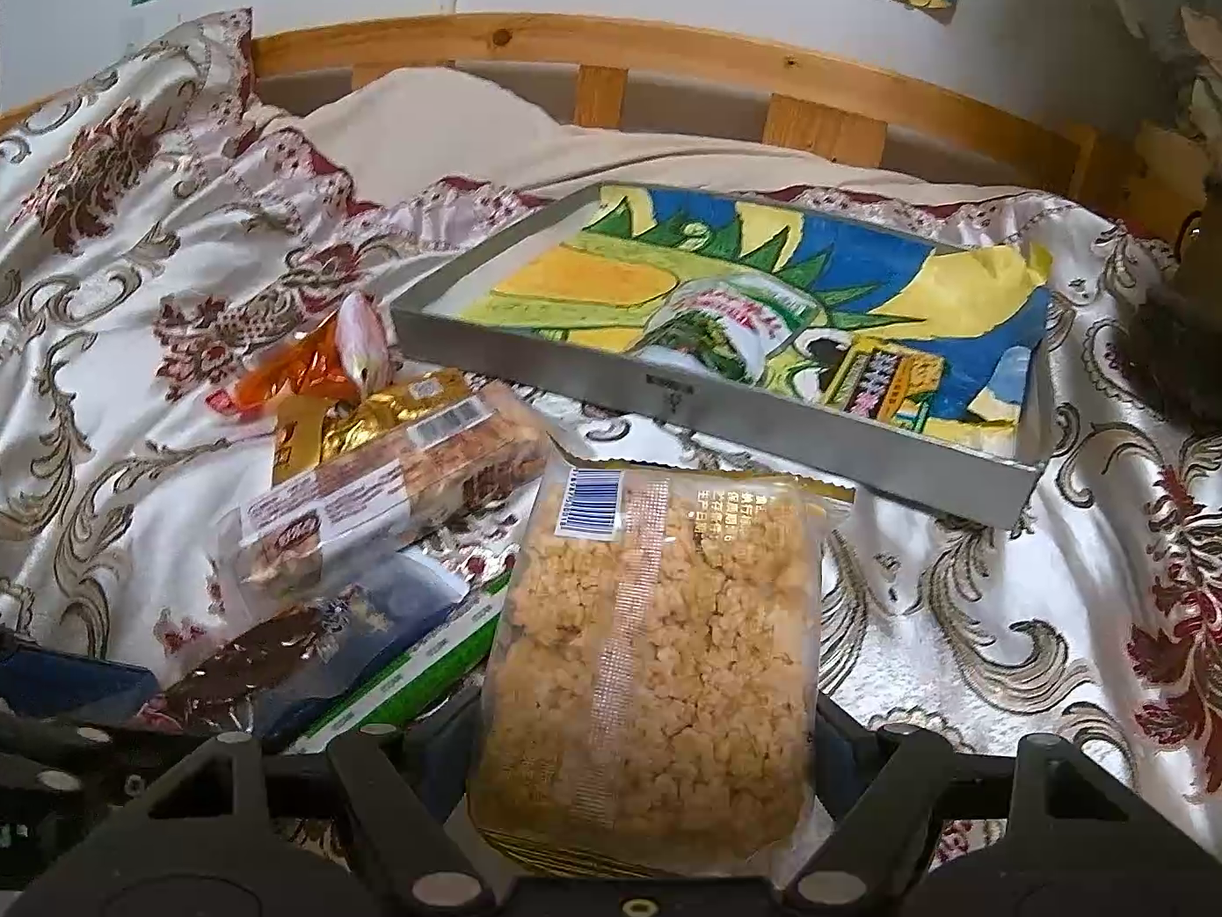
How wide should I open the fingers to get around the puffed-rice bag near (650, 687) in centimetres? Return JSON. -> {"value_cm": 6.8}
